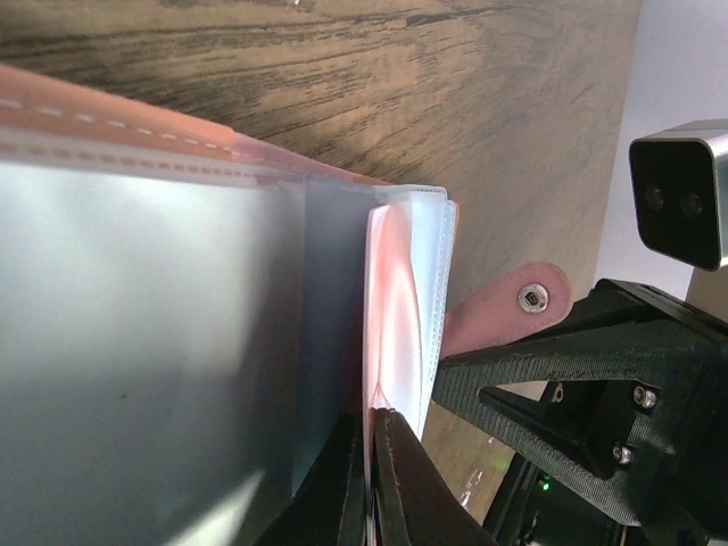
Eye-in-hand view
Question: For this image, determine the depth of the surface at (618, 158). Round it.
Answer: 0.51 metres

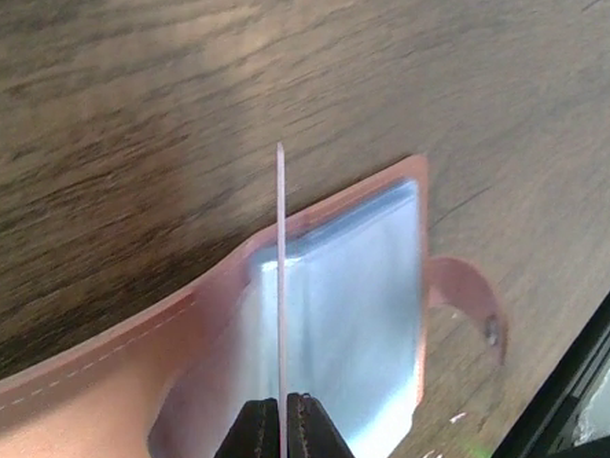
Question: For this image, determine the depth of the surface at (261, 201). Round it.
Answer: 0.13 metres

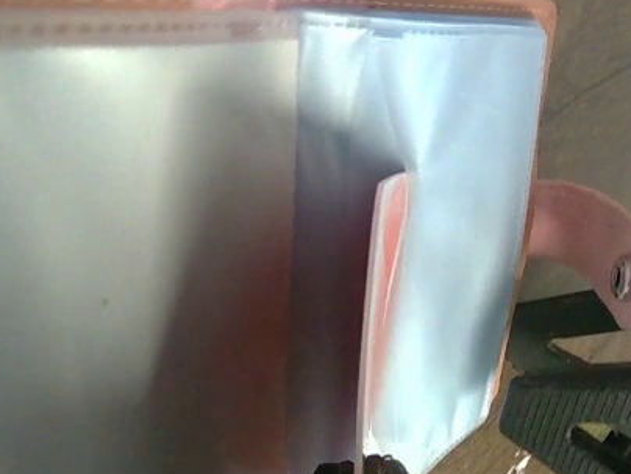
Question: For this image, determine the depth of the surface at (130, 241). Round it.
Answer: 0.08 metres

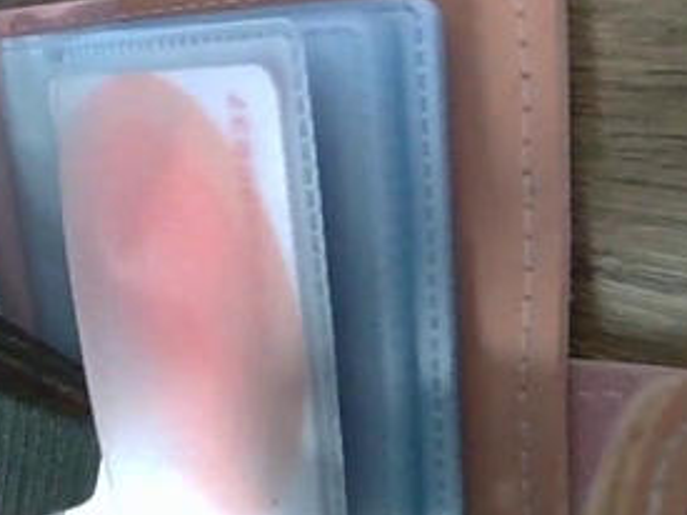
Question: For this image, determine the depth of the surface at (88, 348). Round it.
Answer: 0.12 metres

